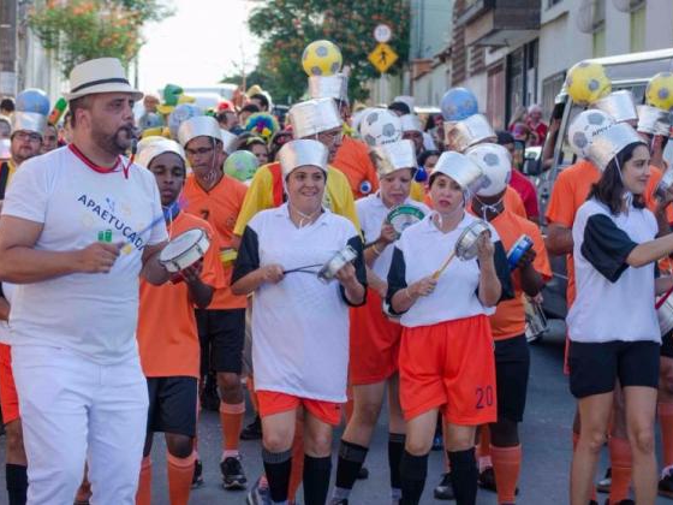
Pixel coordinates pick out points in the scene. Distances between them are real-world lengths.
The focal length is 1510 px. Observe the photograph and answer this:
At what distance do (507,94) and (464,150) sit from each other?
28.0 meters

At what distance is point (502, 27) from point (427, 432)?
25171 millimetres

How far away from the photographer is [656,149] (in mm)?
8640

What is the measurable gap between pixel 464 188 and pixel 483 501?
2074mm

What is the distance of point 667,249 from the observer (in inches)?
263

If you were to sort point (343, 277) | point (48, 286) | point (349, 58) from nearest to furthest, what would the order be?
point (48, 286), point (343, 277), point (349, 58)

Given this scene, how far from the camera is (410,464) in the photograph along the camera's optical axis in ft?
22.8

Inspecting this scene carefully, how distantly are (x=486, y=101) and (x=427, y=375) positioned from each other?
33192 millimetres

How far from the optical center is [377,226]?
26.6 feet

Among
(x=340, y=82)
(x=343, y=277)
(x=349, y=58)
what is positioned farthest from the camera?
(x=349, y=58)

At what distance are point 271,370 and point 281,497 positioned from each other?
1.99 ft

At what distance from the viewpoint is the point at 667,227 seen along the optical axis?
8.02 meters

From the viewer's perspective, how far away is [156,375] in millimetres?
6824

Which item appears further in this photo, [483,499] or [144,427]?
[483,499]

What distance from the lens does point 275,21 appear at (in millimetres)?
46666

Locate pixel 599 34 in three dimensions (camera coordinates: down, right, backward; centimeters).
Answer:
(-379, 457, -2628)

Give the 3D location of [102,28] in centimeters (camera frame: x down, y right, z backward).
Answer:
(-813, -848, -5492)

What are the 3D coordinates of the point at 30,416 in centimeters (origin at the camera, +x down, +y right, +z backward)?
(59, -109, -542)

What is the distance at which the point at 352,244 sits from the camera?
23.1 feet

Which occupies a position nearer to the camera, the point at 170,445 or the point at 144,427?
the point at 144,427

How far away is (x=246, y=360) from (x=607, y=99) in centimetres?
257

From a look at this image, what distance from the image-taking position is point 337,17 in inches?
1788

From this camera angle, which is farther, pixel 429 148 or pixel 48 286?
pixel 429 148
